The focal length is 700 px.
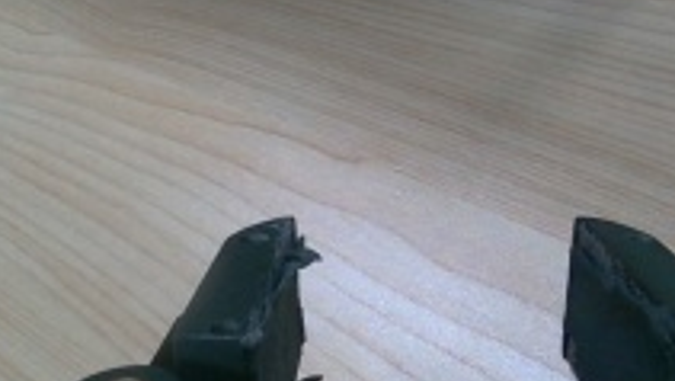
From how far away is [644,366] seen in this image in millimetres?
74

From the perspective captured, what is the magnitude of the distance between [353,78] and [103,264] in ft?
0.314

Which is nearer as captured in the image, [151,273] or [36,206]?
[151,273]

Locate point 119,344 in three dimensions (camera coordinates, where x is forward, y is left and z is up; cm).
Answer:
(19.6, 6.1, -4.3)

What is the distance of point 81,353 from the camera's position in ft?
0.652

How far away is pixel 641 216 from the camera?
167 millimetres

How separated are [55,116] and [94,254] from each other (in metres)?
0.068

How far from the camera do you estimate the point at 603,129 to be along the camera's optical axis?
0.183 m

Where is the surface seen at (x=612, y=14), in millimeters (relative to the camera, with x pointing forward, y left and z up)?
(203, -81, 52)

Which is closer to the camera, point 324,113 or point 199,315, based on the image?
point 199,315

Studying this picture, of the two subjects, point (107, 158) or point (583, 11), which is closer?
point (583, 11)

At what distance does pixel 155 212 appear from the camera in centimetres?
21.9

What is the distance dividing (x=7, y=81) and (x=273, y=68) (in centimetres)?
11.6

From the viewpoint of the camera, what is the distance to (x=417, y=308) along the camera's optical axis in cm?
17.3

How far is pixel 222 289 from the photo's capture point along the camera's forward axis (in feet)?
0.269

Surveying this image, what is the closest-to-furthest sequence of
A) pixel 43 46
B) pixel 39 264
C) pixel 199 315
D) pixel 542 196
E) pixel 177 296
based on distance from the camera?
1. pixel 199 315
2. pixel 542 196
3. pixel 177 296
4. pixel 39 264
5. pixel 43 46

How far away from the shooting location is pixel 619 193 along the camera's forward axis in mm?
172

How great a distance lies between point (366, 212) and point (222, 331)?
12.3 cm

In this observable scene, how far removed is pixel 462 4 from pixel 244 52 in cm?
7.6

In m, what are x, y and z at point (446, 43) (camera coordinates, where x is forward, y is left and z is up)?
(0.218, -0.034, 0.046)

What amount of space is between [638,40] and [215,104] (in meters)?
0.133

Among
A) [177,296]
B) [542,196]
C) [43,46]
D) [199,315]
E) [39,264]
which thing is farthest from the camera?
[43,46]

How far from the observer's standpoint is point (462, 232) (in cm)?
18.0
